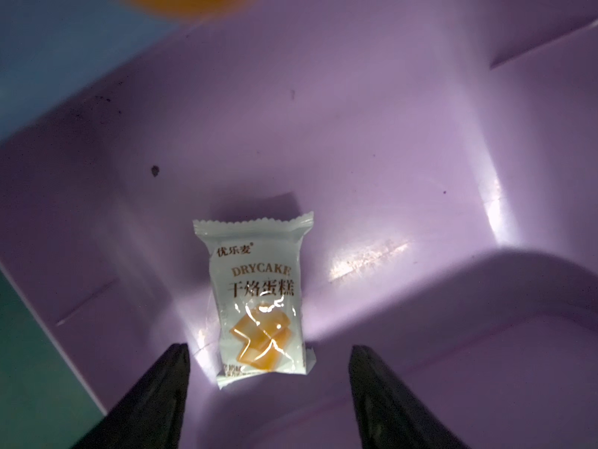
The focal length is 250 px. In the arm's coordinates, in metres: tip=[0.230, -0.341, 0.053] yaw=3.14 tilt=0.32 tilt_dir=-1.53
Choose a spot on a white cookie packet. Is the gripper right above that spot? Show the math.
White cookie packet: at (255, 276)
Where the gripper would land: (271, 328)
Offset right in the image ≈ -0.006 m
Offset up in the image ≈ 0.024 m
Image right, in the arm's axes = (cos(yaw), sin(yaw)) = (cos(3.14), sin(3.14)) = (-1.000, 0.002)
Image up, in the arm's axes = (-sin(yaw), cos(yaw)) = (-0.002, -1.000)
Move = offset right × image right + offset up × image up = -0.006 × (-1.000, 0.002) + 0.024 × (-0.002, -1.000) = (0.006, -0.024) m
Goal = tip + move = (0.230, -0.341) + (0.006, -0.024) = (0.236, -0.365) m
Length of the move = √(0.006² + (-0.024)²) = 0.025 m
Lined up (within 0.02 m)? 0.025 ≥ 0.02, so no
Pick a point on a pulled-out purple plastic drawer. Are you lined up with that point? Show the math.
Pulled-out purple plastic drawer: at (437, 122)
Where the gripper would land: (271, 328)
Offset right in the image ≈ 0.076 m
Offset up in the image ≈ 0.087 m
Image right, in the arm's axes = (cos(yaw), sin(yaw)) = (cos(3.14), sin(3.14)) = (-1.000, 0.002)
Image up, in the arm's axes = (-sin(yaw), cos(yaw)) = (-0.002, -1.000)
Move = offset right × image right + offset up × image up = 0.076 × (-1.000, 0.002) + 0.087 × (-0.002, -1.000) = (-0.076, -0.087) m
Goal = tip + move = (0.230, -0.341) + (-0.076, -0.087) = (0.154, -0.428) m
Length of the move = √((-0.076)² + (-0.087)²) = 0.116 m
Lined up (within 0.02 m)? 0.116 ≥ 0.02, so no
